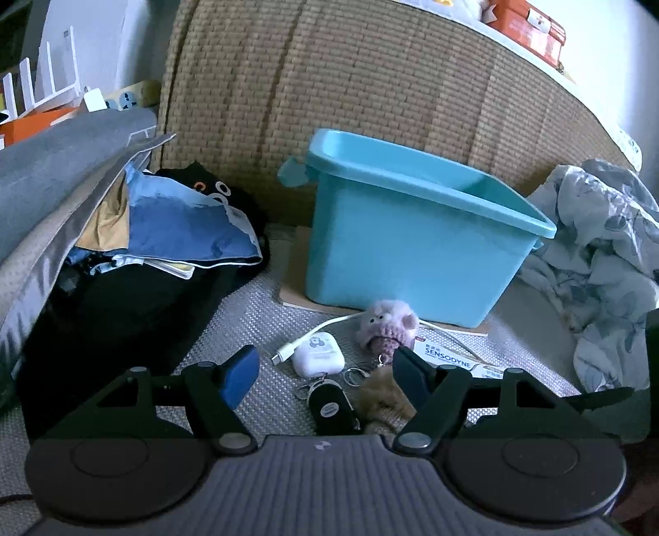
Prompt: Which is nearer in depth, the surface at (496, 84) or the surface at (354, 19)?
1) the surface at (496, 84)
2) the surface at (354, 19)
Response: 2)

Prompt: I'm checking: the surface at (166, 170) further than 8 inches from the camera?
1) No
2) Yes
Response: 2)

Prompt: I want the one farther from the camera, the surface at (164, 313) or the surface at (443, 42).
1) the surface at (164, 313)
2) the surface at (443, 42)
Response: 2)

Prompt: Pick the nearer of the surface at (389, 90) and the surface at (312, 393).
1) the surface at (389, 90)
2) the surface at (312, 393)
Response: 2)

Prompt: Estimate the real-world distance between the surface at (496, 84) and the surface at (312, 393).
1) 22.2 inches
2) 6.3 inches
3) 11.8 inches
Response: 1)

